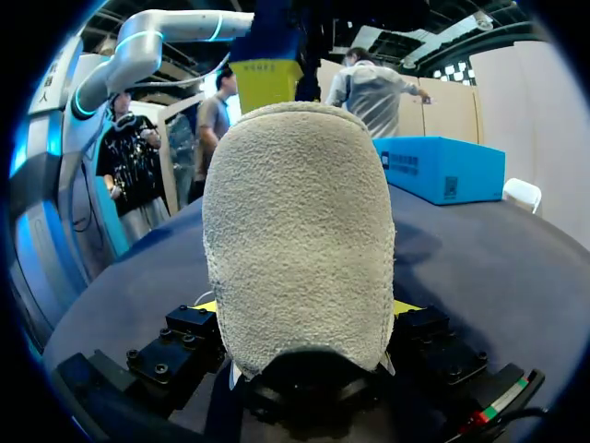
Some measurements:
point (241, 175) z distance from camera	5.3 centimeters
viewer distance to point (432, 140)	30.5 centimeters
point (377, 223) depth from viewpoint	5.6 centimeters
estimated depth of point (184, 190)	205.4 centimeters
point (196, 311) camera distance	7.6 centimeters
range to point (402, 277)	16.4 centimeters
estimated depth of point (302, 234)	5.2 centimeters
